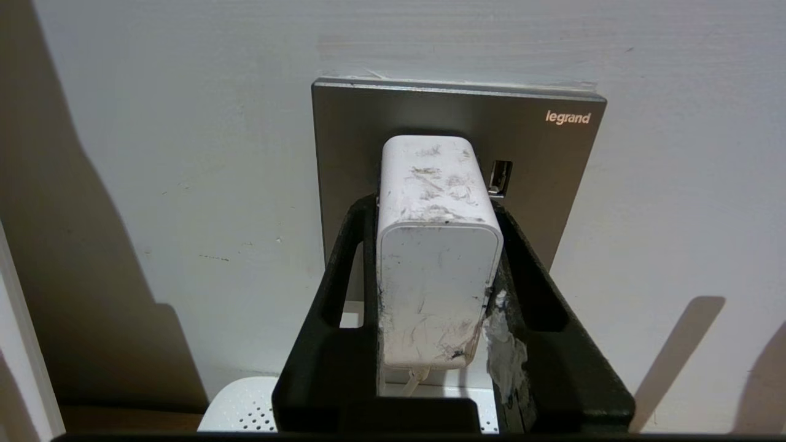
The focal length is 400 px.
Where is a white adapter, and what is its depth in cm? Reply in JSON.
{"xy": [439, 245], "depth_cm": 9.5}
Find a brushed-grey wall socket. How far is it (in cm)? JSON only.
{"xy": [540, 159], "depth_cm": 13.1}
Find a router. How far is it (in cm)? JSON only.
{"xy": [245, 405], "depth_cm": 21.1}
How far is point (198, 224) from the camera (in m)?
0.170
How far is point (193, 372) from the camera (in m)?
0.231
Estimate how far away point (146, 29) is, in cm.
12.8
